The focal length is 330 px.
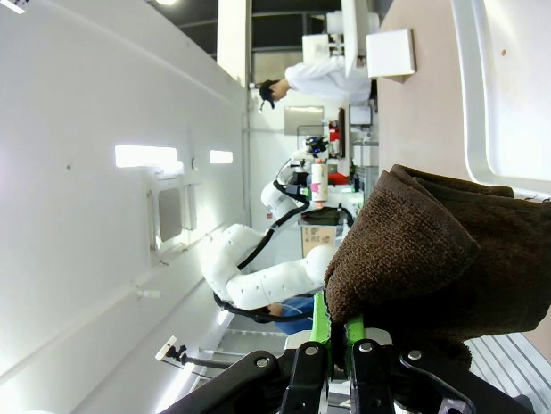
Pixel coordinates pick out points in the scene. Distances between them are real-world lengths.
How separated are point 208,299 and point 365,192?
2794mm

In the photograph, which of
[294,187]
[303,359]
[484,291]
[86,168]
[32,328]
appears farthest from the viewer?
[86,168]

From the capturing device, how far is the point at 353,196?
7.681ft

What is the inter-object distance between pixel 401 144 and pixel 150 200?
255.8 centimetres

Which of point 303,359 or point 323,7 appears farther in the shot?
point 323,7

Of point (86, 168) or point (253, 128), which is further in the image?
point (253, 128)

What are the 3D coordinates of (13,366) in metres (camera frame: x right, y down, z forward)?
(-1.419, 0.846, 1.184)

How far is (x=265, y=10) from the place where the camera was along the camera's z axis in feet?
18.792

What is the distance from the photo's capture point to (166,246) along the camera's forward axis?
3.146 meters

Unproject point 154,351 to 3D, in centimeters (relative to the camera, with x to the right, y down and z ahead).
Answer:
(-113.7, 134.7, 271.4)

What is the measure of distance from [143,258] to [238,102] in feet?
12.431

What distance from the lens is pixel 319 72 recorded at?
7.012 ft

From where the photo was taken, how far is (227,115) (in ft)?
16.699

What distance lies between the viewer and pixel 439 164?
1.692ft

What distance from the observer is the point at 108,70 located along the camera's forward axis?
2.137 m

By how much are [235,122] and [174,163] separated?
7.921ft

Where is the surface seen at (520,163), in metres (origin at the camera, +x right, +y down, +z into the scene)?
(0.251, -0.047, 0.266)

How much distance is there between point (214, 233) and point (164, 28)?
2.751m

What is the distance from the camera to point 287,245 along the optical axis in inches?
210.42

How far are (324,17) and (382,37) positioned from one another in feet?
20.223

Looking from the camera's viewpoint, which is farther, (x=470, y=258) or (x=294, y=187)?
(x=294, y=187)

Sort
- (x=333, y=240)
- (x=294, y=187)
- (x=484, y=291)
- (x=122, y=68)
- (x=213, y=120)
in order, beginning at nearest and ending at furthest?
(x=484, y=291) → (x=294, y=187) → (x=122, y=68) → (x=333, y=240) → (x=213, y=120)

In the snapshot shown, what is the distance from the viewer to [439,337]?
0.119 m
